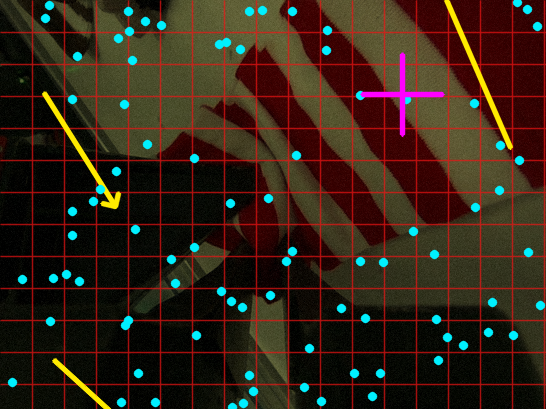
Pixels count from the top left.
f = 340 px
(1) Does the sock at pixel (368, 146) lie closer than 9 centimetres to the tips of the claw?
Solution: yes
